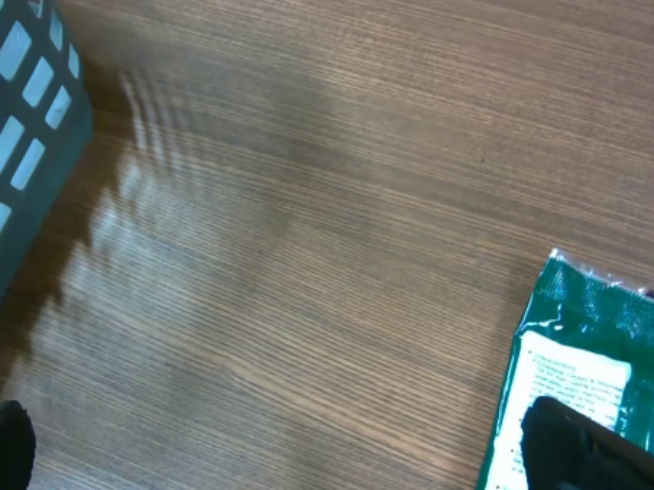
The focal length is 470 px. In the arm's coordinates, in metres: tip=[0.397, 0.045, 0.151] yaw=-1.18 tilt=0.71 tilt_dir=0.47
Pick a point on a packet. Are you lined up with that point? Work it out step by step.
Packet: at (622, 351)
Where the gripper would land if it went straight down: (297, 399)
Error right in the picture ≈ 0.165 m
Error up in the picture ≈ 0.025 m
Picture right, in the arm's axes = (cos(yaw), sin(yaw)) = (cos(-1.18), sin(-1.18)) = (0.381, -0.925)
Picture up, in the arm's axes = (-sin(yaw), cos(yaw)) = (0.925, 0.381)
Move = error right × picture right + error up × picture up = 0.165 × (0.381, -0.925) + 0.025 × (0.925, 0.381) = (0.086, -0.143) m
Goal = tip + move = (0.397, 0.045) + (0.086, -0.143) = (0.483, -0.098) m
Length of the move = √(0.086² + (-0.143)²) = 0.167 m
Lined up (within 0.02 m)? 0.167 ≥ 0.02, so no
